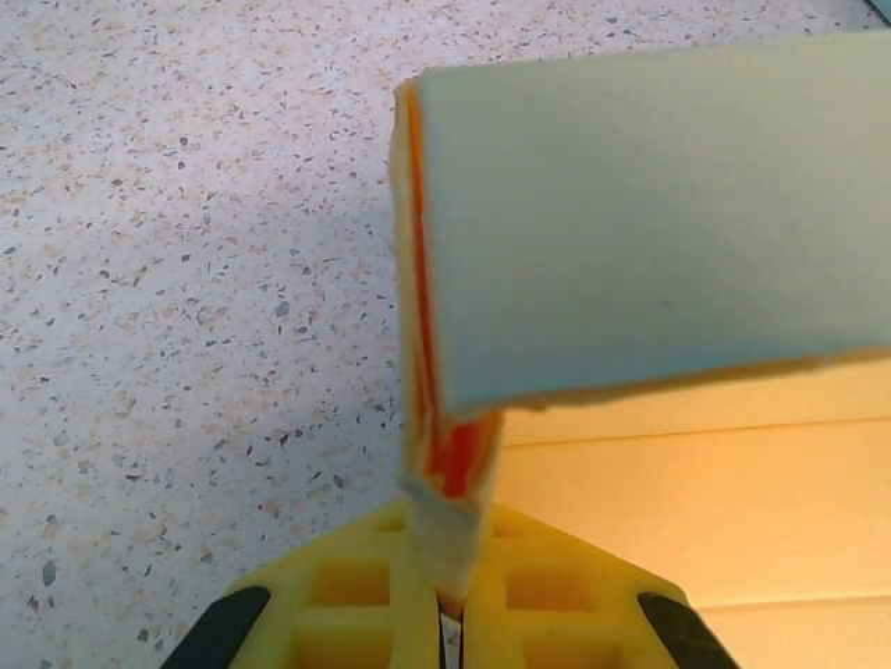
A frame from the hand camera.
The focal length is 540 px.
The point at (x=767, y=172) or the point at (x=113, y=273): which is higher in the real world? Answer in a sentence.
It's the point at (x=767, y=172).
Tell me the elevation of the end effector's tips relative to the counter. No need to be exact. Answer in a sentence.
The drop is 4 cm.
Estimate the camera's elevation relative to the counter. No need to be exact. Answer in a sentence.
It's 14 cm up.
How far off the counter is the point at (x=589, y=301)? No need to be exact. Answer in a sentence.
It's 10 cm up.
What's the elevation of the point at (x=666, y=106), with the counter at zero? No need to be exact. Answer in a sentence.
Its height is 10 cm.
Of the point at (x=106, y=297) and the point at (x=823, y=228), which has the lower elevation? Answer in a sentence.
It's the point at (x=106, y=297).
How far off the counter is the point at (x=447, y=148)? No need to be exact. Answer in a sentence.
It's 10 cm up.
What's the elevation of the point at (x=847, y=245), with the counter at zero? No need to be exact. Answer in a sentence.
Its height is 10 cm.
